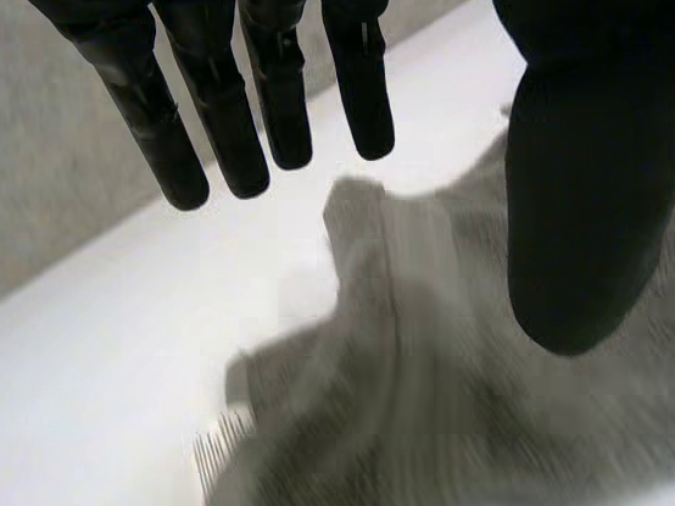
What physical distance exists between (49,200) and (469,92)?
1.968ft

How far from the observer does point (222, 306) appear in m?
0.490

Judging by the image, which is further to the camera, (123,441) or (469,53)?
(469,53)

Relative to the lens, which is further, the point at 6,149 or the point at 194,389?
the point at 6,149

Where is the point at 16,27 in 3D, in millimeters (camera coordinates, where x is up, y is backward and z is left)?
(279, -609, 396)

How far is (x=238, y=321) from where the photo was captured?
468 mm

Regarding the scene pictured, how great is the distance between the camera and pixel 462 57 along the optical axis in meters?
0.747

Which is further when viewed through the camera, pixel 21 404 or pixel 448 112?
pixel 448 112

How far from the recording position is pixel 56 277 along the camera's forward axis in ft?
2.119

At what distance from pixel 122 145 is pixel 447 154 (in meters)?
0.462

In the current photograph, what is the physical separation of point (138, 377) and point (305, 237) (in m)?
0.216

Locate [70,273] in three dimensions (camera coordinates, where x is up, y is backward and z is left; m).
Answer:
(-0.027, -0.638, 0.350)

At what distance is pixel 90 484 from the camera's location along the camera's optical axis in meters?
0.380

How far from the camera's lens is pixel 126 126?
69.7cm

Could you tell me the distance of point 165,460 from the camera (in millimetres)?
378

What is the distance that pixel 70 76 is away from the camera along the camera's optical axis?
64.9 cm

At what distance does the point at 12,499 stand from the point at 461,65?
2.445ft

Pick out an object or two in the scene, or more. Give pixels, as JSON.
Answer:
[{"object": "cloth", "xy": [453, 429]}]
